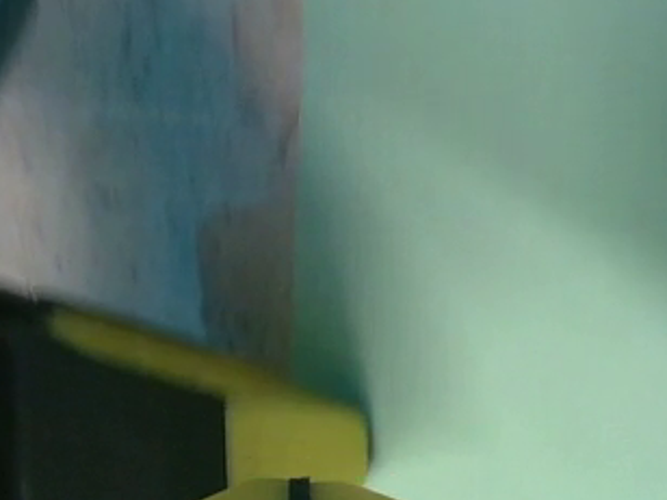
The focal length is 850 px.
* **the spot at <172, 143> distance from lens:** 18.9 cm
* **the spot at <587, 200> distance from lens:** 12.8 cm
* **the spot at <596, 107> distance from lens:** 12.4 cm
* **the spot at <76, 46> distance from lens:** 20.8 cm
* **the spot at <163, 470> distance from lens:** 13.1 cm
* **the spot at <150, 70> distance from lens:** 19.0 cm
